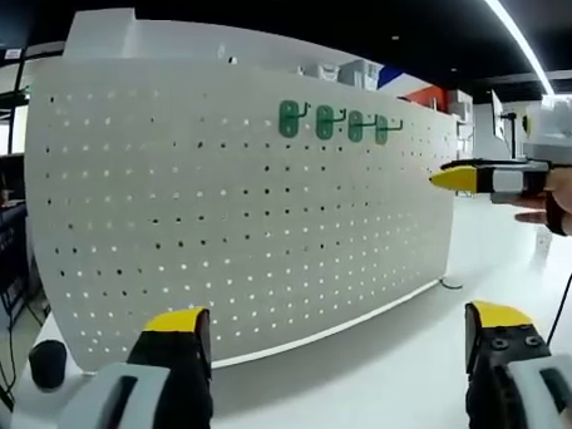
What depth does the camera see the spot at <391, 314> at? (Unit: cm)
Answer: 42.8 centimetres.
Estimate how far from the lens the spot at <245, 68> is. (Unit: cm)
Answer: 26.3 centimetres.
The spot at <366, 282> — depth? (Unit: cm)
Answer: 40.8 centimetres.
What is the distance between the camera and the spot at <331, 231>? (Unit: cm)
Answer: 35.7 centimetres.
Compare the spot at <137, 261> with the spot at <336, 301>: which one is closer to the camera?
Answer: The spot at <137, 261>.
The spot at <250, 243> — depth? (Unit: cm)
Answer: 30.9 centimetres.
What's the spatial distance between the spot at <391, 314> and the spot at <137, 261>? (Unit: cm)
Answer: 40.8 centimetres.
